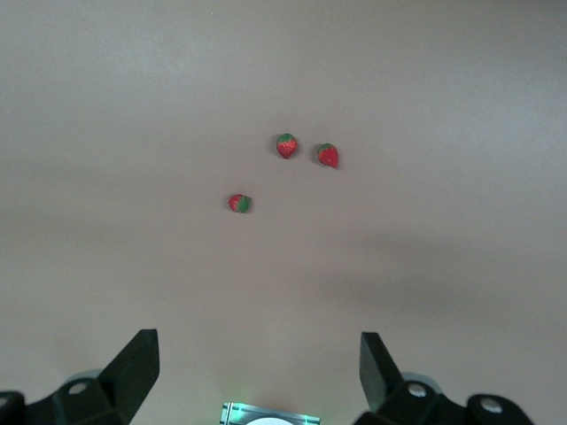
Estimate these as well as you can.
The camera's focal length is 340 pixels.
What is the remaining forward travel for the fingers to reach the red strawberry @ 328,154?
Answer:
That'd be 0.380 m.
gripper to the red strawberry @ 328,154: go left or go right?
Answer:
The red strawberry @ 328,154? right.
